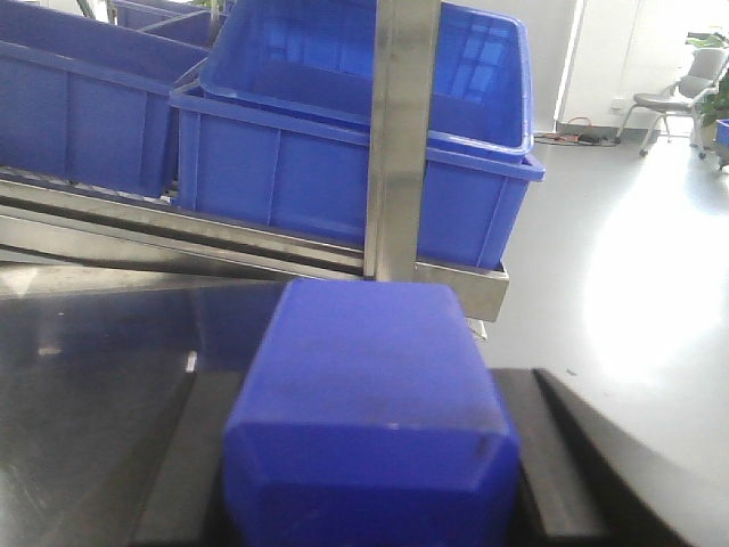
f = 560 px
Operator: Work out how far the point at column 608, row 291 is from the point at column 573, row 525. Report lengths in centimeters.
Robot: Estimated: 222.2 centimeters.
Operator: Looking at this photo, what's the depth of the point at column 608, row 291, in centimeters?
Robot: About 210.7 centimeters.
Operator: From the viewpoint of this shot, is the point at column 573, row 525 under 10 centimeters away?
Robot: Yep.
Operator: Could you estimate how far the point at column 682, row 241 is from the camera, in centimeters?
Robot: 258.5 centimeters.
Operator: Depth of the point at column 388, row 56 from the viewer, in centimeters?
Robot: I'd say 61.8 centimeters.
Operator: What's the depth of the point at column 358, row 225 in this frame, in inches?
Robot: It's about 29.6 inches away.
